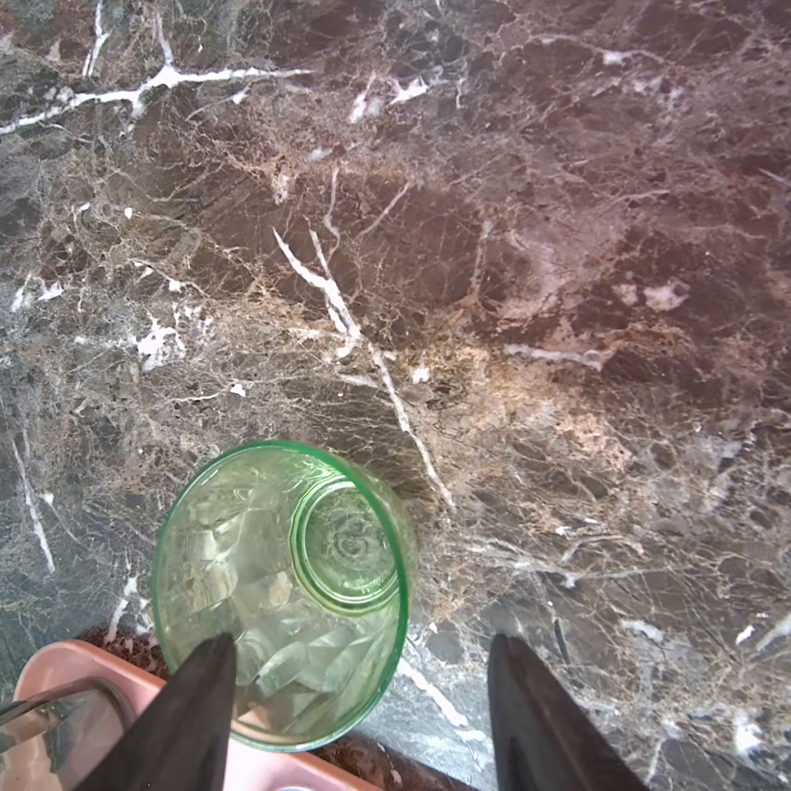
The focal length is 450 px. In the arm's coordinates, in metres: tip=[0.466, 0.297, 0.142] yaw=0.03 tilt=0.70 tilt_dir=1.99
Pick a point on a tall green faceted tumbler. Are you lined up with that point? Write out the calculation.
Tall green faceted tumbler: at (286, 542)
Where the gripper would land if lowered vertically: (386, 623)
Gap right in the image ≈ -0.069 m
Gap up in the image ≈ 0.011 m
Image right, in the arm's axes = (cos(yaw), sin(yaw)) = (cos(0.03), sin(0.03)) = (1.000, 0.030)
Image up, in the arm's axes = (-sin(yaw), cos(yaw)) = (-0.030, 1.000)
Move = gap right × image right + gap up × image up = -0.069 × (1.000, 0.030) + 0.011 × (-0.030, 1.000) = (-0.069, 0.009) m
Target = tip + move = (0.466, 0.297) + (-0.069, 0.009) = (0.397, 0.306) m
Distance to move = √((-0.069)² + 0.009²) = 0.070 m
Lined up (within 0.02 m)? 0.070 ≥ 0.02, so no
